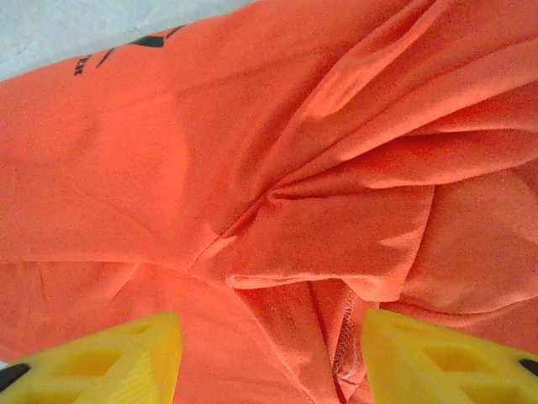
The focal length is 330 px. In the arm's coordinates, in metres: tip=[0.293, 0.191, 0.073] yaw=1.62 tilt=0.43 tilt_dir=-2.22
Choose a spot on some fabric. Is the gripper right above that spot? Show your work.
Fabric: at (271, 170)
Where the gripper would land: (294, 289)
Offset right in the picture ≈ -0.012 m
Offset up in the picture ≈ 0.041 m
Picture right, in the arm's axes = (cos(yaw), sin(yaw)) = (cos(1.62), sin(1.62)) = (-0.049, 0.999)
Picture up, in the arm's axes = (-sin(yaw), cos(yaw)) = (-0.999, -0.049)
Move = offset right · picture right + offset up · picture up = -0.012 · (-0.049, 0.999) + 0.041 · (-0.999, -0.049) = (-0.040, -0.014) m
New position = tip + move = (0.293, 0.191) + (-0.040, -0.014) = (0.253, 0.177) m
Length of the move = √((-0.040)² + (-0.014)²) = 0.042 m
Lined up (within 0.02 m)? 0.042 ≥ 0.02, so no
